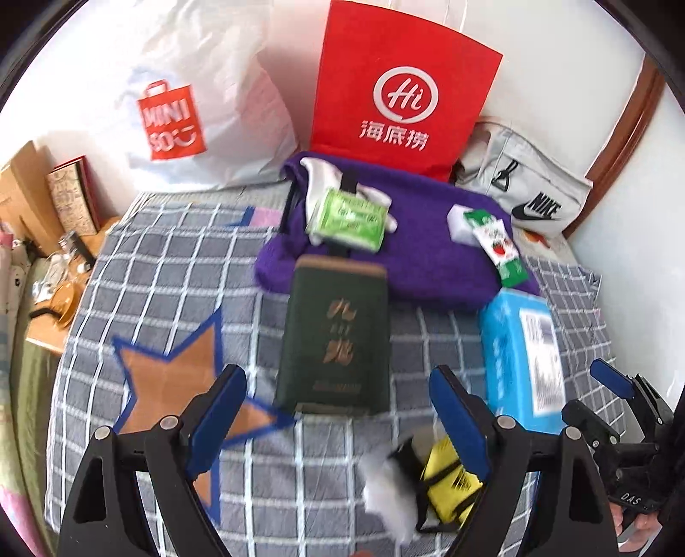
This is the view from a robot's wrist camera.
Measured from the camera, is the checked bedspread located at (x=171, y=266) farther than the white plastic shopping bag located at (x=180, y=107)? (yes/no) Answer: yes
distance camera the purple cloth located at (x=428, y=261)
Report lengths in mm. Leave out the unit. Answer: 313
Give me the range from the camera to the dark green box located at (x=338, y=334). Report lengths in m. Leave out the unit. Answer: 0.184
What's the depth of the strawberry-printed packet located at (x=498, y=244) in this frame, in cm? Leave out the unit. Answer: 30.2
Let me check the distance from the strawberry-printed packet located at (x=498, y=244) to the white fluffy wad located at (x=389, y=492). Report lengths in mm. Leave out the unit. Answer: 318
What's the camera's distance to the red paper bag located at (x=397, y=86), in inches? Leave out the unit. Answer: 9.6
